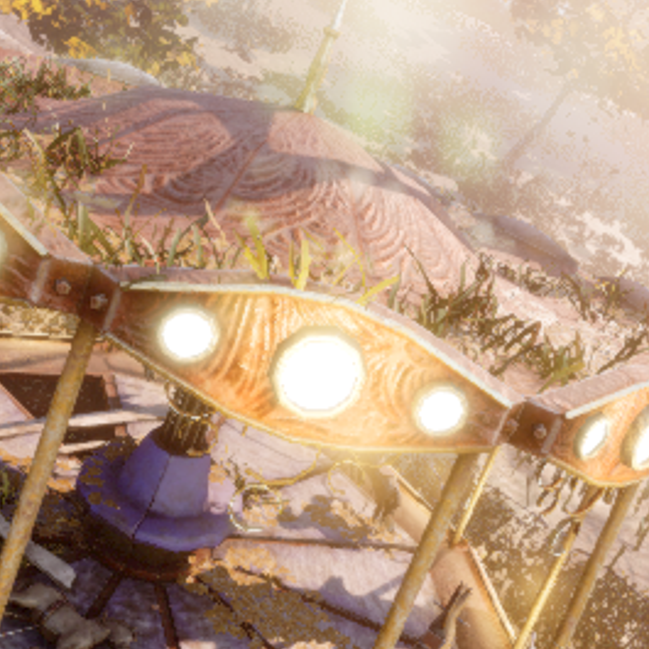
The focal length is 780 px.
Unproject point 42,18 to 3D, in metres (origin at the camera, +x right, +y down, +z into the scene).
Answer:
(-7.16, -7.86, 19.34)

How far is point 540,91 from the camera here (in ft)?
200

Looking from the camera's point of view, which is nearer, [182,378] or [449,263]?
[182,378]

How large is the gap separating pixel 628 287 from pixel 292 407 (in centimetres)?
567

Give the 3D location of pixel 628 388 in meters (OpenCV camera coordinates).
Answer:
(1.52, 0.30, 3.93)

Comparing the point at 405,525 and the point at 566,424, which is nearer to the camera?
the point at 566,424

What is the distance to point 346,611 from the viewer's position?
806 cm

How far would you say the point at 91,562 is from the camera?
291 inches

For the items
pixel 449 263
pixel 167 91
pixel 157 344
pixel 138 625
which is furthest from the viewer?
pixel 138 625

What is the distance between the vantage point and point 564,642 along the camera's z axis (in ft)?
18.6

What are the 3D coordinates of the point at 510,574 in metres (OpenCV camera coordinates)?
(2.88, 3.73, 12.52)

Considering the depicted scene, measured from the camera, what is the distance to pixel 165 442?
7945 mm

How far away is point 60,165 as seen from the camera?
4966 millimetres

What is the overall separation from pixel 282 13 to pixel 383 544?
4498cm

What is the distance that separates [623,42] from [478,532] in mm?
24029

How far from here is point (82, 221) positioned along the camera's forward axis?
11.4 feet

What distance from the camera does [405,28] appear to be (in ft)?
193

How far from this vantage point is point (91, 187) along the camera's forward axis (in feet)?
15.8

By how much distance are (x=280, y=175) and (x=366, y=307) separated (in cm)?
241

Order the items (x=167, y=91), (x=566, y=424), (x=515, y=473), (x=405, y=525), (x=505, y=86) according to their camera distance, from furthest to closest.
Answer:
(x=505, y=86) → (x=515, y=473) → (x=405, y=525) → (x=167, y=91) → (x=566, y=424)

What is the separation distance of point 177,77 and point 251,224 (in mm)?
31000

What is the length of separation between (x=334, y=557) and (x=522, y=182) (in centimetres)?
3364

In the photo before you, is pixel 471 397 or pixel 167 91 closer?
pixel 471 397
